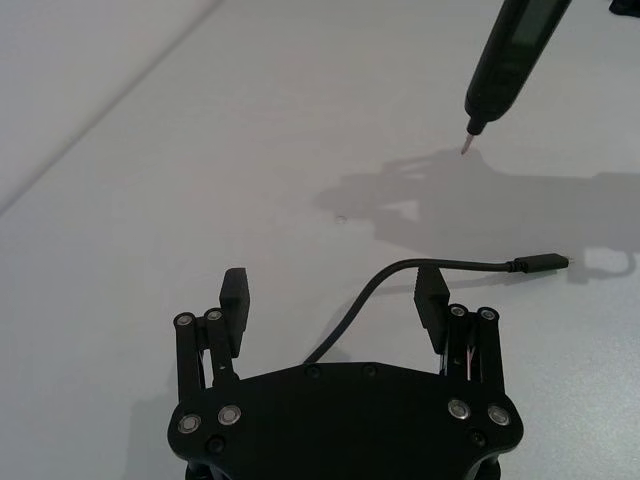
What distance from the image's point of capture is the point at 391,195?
10.66 inches

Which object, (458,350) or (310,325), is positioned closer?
(458,350)

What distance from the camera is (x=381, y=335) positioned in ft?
0.720

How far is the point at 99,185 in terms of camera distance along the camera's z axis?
313 mm

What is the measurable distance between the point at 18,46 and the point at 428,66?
338 millimetres

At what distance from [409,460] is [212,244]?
8.22 inches

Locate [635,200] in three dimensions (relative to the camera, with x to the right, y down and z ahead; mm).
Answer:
(202, -26, 249)

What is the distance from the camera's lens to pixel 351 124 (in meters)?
0.318

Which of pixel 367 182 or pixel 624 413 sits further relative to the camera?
pixel 367 182

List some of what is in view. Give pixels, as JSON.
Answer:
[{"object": "cable", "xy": [372, 284]}]

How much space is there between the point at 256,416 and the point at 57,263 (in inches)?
9.64

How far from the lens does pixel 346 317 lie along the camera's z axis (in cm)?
22.4

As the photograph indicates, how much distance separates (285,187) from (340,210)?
47 millimetres

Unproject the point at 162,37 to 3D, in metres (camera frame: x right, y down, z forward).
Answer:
(-0.167, -0.218, 0.415)

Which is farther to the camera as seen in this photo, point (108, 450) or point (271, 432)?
point (108, 450)

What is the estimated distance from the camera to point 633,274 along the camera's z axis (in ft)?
0.726

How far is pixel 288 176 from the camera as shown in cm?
29.4

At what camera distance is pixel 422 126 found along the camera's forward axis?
306 millimetres
